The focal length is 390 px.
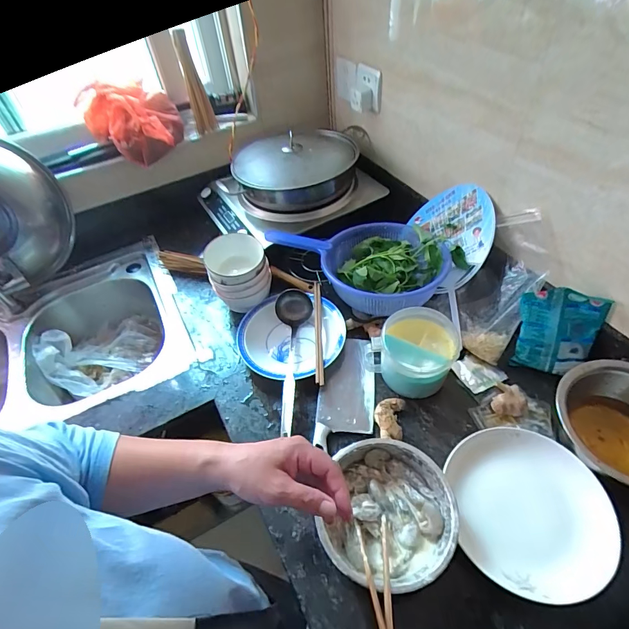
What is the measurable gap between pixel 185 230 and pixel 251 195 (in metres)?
0.247

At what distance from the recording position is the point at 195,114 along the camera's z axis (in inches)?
36.62

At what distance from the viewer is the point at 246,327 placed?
78.4cm

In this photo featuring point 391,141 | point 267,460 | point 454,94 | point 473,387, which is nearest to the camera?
point 267,460

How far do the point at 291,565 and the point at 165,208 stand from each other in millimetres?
846

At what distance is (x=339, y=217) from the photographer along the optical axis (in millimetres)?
891

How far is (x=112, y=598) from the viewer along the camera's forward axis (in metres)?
0.213

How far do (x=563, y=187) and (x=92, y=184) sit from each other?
963mm

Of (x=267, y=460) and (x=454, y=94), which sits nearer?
(x=267, y=460)

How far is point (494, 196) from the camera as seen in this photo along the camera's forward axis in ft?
2.259

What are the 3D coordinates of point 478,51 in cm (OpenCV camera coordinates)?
(27.7, -44.6, 65.6)

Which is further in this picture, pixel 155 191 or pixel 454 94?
pixel 155 191

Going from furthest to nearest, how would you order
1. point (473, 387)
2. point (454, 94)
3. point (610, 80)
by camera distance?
point (454, 94) > point (473, 387) > point (610, 80)

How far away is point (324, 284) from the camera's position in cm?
84.4

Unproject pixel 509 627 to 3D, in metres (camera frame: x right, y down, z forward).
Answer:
(0.226, 0.362, 0.448)

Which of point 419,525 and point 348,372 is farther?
point 348,372

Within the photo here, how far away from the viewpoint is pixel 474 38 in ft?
2.027

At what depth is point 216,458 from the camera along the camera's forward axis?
1.228 feet

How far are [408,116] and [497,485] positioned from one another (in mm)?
741

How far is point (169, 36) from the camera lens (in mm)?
854

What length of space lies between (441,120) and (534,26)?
32.3 centimetres

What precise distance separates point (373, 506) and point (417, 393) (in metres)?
0.211

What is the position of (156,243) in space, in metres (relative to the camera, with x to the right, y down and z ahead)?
(-0.412, -0.185, 1.009)
